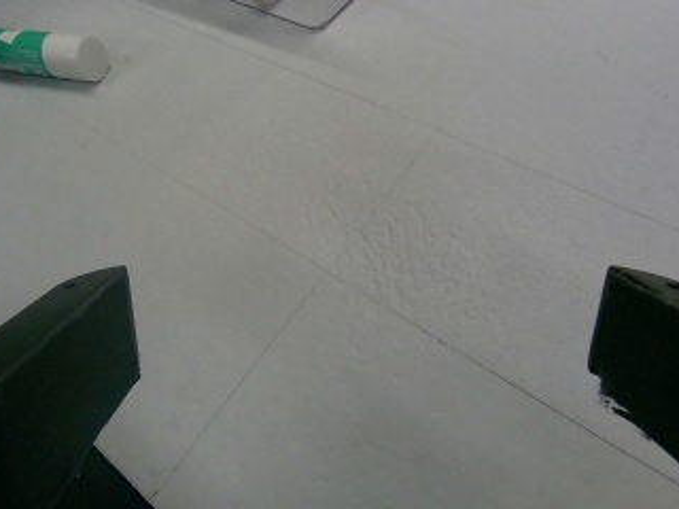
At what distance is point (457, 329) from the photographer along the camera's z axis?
0.597 ft

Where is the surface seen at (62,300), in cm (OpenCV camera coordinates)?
(-4.6, 0.8, 7.4)

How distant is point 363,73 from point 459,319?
0.484ft

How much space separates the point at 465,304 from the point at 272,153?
0.119 metres

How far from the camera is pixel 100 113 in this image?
0.261 m

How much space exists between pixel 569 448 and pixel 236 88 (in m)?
0.233

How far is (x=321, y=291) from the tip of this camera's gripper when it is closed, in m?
0.084

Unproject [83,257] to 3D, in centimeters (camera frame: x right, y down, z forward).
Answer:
(-12.2, 0.2, 21.4)

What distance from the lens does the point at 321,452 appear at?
165mm

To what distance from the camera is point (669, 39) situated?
0.803 feet

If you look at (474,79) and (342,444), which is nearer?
(342,444)

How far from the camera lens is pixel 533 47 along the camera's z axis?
25.1 cm

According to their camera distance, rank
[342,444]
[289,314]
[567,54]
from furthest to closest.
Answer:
[567,54] → [289,314] → [342,444]

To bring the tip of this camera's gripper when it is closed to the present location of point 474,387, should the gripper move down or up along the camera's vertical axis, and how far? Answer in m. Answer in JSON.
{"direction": "down", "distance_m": 0.042}

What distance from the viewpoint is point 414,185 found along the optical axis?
216mm

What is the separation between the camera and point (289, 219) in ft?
0.701

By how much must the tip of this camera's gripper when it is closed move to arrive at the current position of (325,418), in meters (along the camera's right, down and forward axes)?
(-0.009, 0.055, 0.058)

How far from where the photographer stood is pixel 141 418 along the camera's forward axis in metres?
0.177

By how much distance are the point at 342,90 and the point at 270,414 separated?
0.558 ft

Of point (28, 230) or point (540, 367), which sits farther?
point (28, 230)

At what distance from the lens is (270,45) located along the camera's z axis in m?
0.273

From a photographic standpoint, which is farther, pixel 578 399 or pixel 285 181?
pixel 285 181

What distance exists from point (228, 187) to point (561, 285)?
0.508ft

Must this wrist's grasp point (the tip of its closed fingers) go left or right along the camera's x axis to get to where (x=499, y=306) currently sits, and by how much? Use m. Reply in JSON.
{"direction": "right", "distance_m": 0.059}

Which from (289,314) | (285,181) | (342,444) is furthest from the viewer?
(285,181)

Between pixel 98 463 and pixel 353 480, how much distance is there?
0.316ft

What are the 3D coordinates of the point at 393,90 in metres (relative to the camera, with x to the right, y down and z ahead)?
(0.028, -0.087, 0.246)
